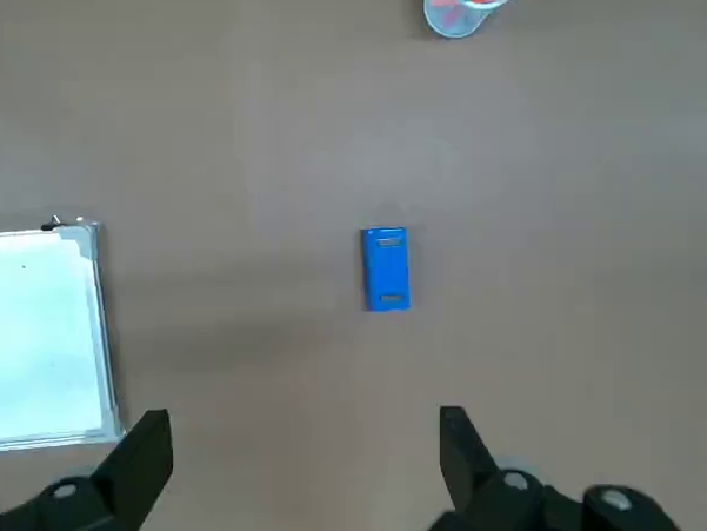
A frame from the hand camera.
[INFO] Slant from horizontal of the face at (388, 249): 2 degrees
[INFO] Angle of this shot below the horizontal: 81 degrees
